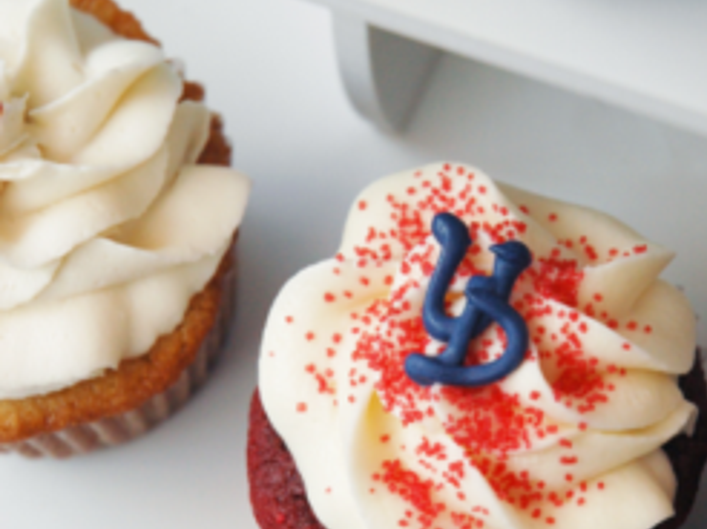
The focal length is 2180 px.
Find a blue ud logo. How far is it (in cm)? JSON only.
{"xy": [472, 314], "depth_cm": 31.8}
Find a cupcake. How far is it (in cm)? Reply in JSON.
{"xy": [478, 412], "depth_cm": 32.2}
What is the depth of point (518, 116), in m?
0.40
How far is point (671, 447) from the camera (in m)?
0.34
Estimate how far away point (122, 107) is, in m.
0.35
